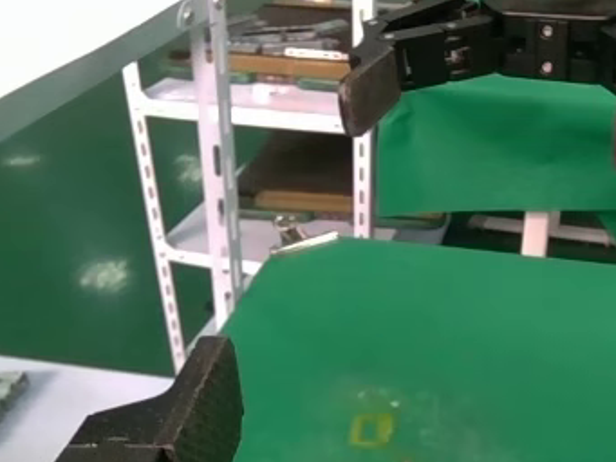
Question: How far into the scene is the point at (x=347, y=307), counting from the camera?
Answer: 71.3cm

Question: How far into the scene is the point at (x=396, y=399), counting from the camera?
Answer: 59.9cm

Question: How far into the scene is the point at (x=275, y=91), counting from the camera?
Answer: 154.8cm

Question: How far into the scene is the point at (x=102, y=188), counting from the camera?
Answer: 286.8cm

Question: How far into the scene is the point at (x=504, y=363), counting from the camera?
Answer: 63.1cm

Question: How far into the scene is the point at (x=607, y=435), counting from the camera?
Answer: 55.0cm

